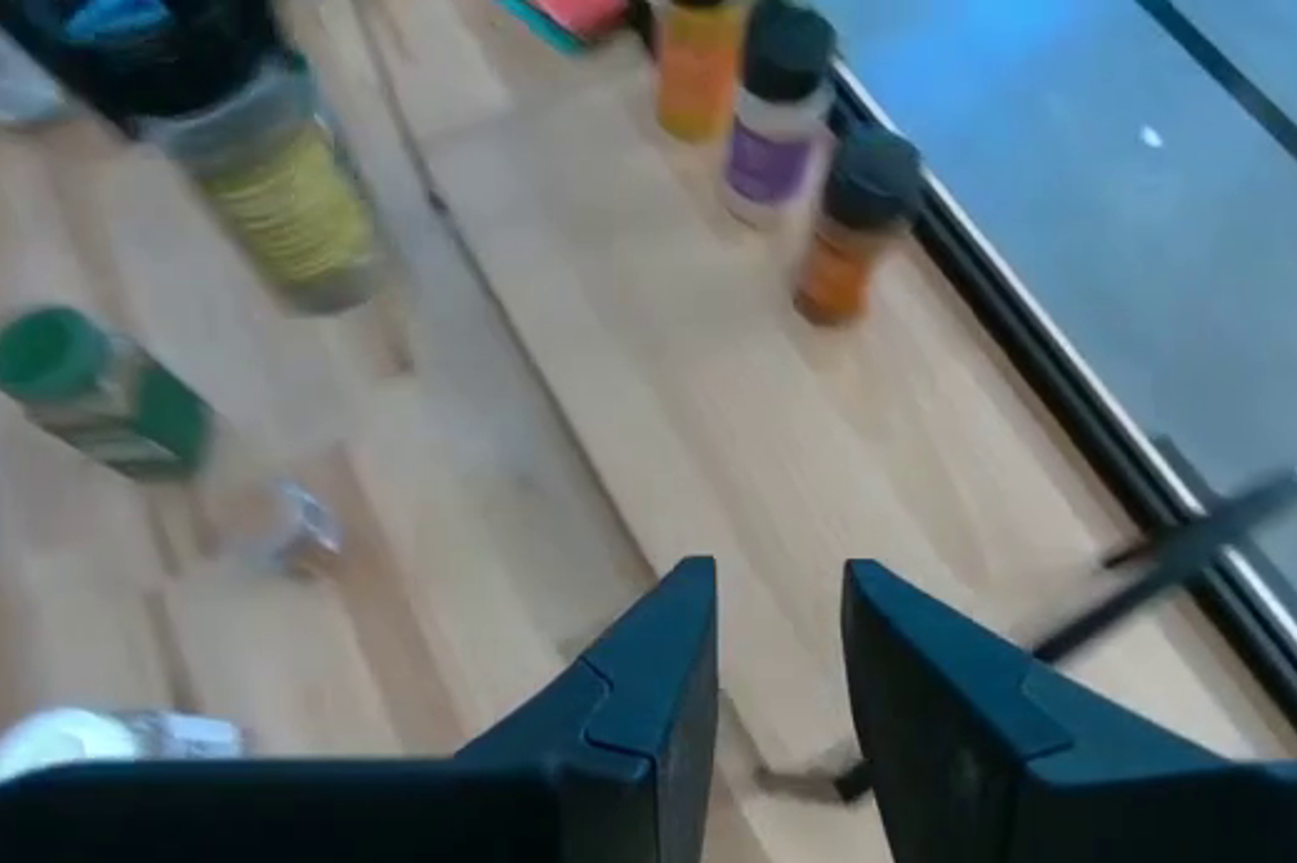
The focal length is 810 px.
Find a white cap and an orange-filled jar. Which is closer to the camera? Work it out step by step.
White cap: pixel (63, 734), depth ≈ 28.9 cm
Orange-filled jar: pixel (874, 178), depth ≈ 35.3 cm
Compare the depths: 28.9 < 35.3
Closer: white cap
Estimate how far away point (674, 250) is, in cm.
45.9
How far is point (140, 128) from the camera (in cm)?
22.4
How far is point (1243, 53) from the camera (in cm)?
175.9
